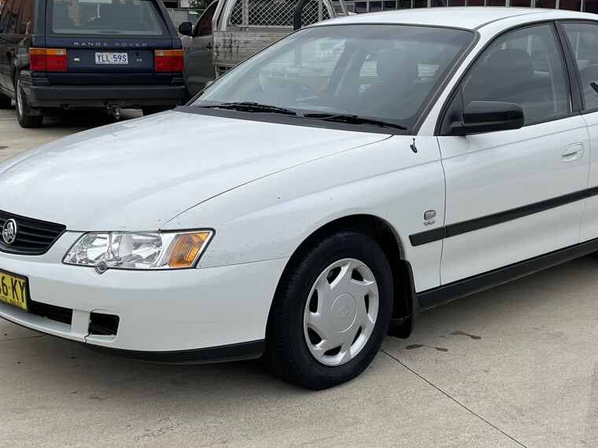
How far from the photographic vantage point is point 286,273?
3616mm

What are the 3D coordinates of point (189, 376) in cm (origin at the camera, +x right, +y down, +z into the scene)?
(-49, 68, 404)

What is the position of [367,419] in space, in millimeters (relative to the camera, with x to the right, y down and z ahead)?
(271, 778, 3605)

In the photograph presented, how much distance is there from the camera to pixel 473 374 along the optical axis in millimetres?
4045

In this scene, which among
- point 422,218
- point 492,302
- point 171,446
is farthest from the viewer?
point 492,302

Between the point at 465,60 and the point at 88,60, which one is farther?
the point at 88,60

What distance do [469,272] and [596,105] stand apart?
53.4 inches

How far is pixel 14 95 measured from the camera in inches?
489

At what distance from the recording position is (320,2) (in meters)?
13.0

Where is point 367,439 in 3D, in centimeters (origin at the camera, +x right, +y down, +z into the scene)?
(26, 82, 342)

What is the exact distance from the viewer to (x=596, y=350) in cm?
431

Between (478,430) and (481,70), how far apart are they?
1828 mm

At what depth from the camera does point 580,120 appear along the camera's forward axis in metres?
4.80

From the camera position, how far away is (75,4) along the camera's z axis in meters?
11.2

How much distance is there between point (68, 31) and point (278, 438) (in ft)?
28.3

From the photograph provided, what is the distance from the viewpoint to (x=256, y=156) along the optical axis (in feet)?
12.6

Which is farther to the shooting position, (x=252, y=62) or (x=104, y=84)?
(x=104, y=84)

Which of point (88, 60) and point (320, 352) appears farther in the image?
point (88, 60)

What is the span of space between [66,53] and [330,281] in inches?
315

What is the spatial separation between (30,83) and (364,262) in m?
8.20

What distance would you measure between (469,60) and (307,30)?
126 centimetres

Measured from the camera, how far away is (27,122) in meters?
12.1

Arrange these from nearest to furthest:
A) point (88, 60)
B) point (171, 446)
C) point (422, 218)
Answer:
point (171, 446) < point (422, 218) < point (88, 60)
